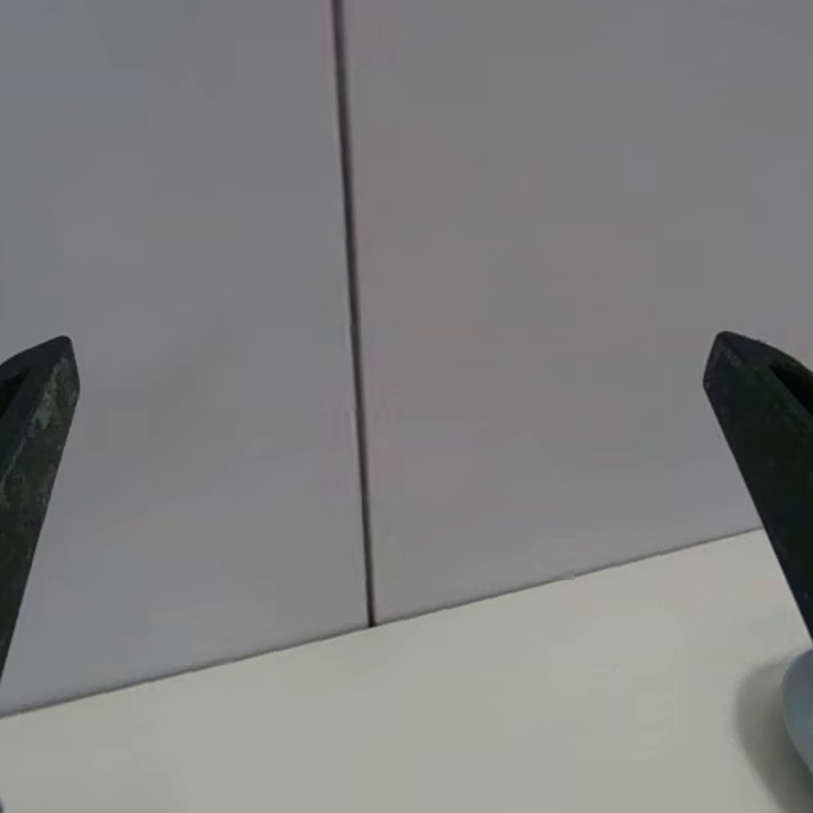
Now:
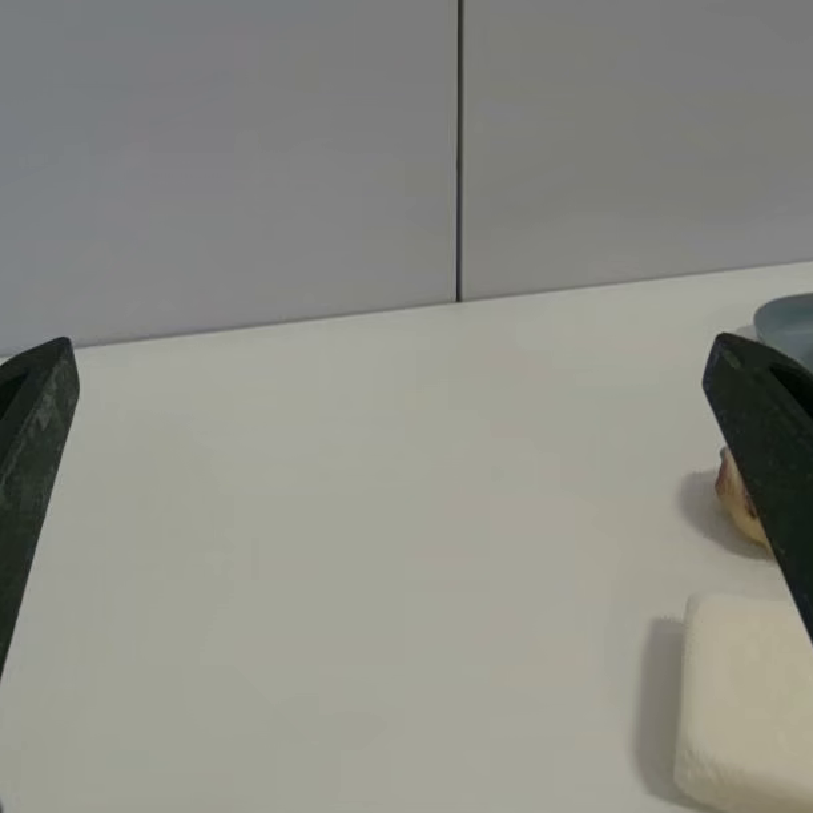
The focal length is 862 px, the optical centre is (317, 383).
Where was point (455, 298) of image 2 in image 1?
[369, 623]
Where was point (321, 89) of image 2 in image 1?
[152, 446]
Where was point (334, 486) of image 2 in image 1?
out of view
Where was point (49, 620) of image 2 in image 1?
out of view
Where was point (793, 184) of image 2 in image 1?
hidden
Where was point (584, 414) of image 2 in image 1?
out of view
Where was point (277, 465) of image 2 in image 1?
out of view
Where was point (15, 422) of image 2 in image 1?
on the gripper
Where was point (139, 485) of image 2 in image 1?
out of view
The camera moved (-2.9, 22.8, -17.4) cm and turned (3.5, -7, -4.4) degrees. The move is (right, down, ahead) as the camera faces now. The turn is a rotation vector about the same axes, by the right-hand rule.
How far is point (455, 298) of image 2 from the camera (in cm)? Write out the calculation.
In image 1: (369, 623)
Lens distortion: small
Without the rotation = (369, 623) rotated by (-3.5, 7, 4.4) degrees = (457, 692)
Parallax in y = 692 − 298 = 394 px
Pixels from centre = 692 − 383 = 309 px
Depth = (focal length × move down − pixels from centre × move ahead) / parallax = (862 × 22.8 − 309 × (-17.4)) / 394 = (19653.6 − (-5376.6)) / 394 = 25030.2 / 394 = 63.5 cm
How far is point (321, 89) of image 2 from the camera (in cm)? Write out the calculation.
In image 1: (152, 446)
Lens distortion: small
Without the rotation = (152, 446) rotated by (-3.5, 7, 4.4) degrees = (252, 489)
Parallax in y = 489 − 89 = 400 px
Pixels from centre = 489 − 383 = 106 px
Depth = (focal length × move down − pixels from centre × move ahead) / parallax = (862 × 22.8 − 106 × (-17.4)) / 400 = (19653.6 − (-1844.4)) / 400 = 21498 / 400 = 53.7 cm
